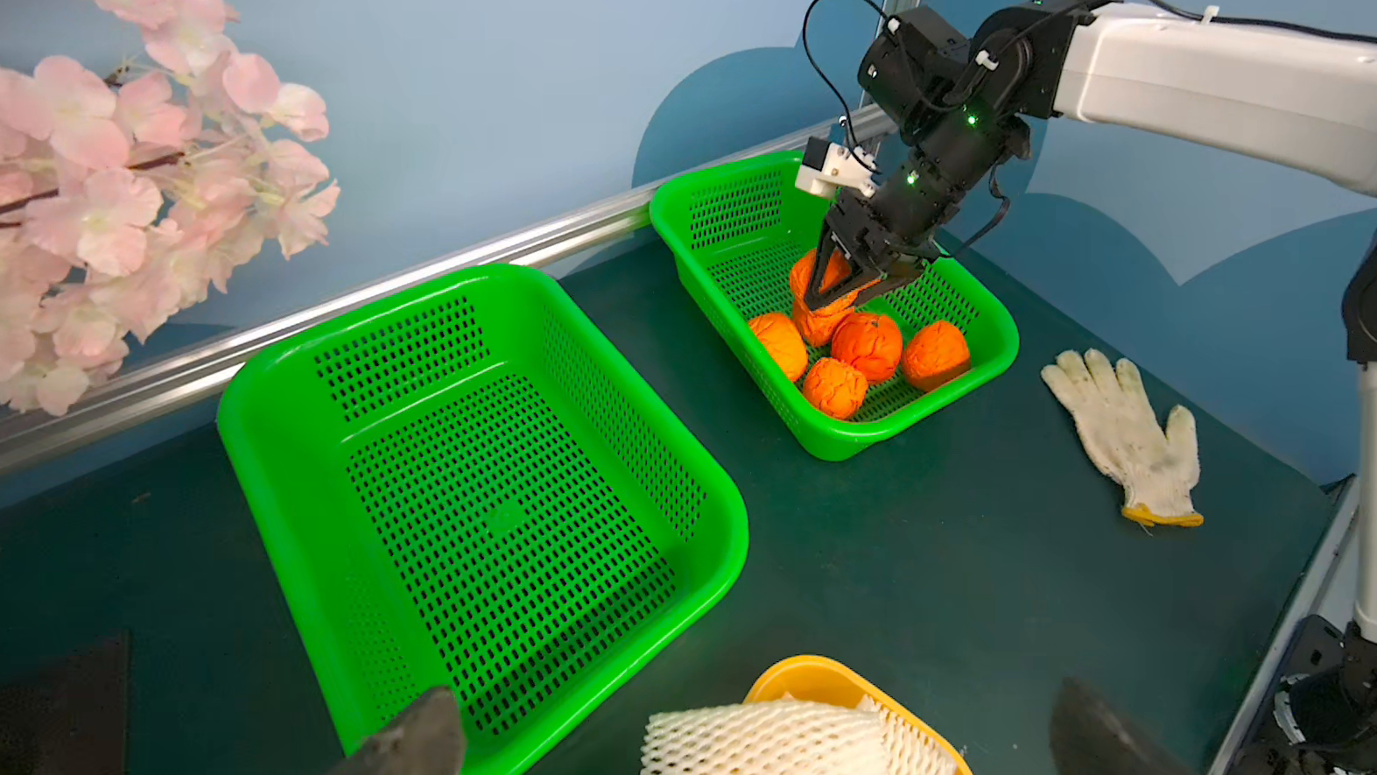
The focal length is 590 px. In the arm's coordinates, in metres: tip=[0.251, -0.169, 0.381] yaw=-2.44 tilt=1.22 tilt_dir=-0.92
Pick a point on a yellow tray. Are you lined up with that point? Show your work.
Yellow tray: pixel (816, 679)
Going straight down, the gripper lands: below the image
Gap right in the image ≈ 0.078 m
Gap up in the image ≈ 0.089 m
Image right, in the arm's axes = (cos(yaw), sin(yaw)) = (cos(-2.44), sin(-2.44)) = (-0.764, -0.645)
Image up, in the arm's axes = (-sin(yaw), cos(yaw)) = (0.645, -0.764)
Move = gap right × image right + gap up × image up = 0.078 × (-0.764, -0.645) + 0.089 × (0.645, -0.764) = (-0.002, -0.118) m
Target = tip + move = (0.251, -0.169) + (-0.002, -0.118) = (0.249, -0.287) m
Distance to move = √((-0.002)² + (-0.118)²) = 0.118 m
Lined up (within 0.02 m)? 0.118 ≥ 0.02, so no
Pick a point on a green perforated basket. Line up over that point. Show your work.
Green perforated basket: pixel (501, 518)
Going straight down, the gripper lands: below the image
Gap right in the image ≈ -0.168 m
Gap up in the image ≈ 0.206 m
Image right, in the arm's axes = (cos(yaw), sin(yaw)) = (cos(-2.44), sin(-2.44)) = (-0.764, -0.645)
Image up, in the arm's axes = (-sin(yaw), cos(yaw)) = (0.645, -0.764)
Move = gap right × image right + gap up × image up = -0.168 × (-0.764, -0.645) + 0.206 × (0.645, -0.764) = (0.261, -0.049) m
Target = tip + move = (0.251, -0.169) + (0.261, -0.049) = (0.512, -0.218) m
Distance to move = √(0.261² + (-0.049)²) = 0.266 m
Lined up to begin with (within 0.02 m)? 0.266 ≥ 0.02, so no
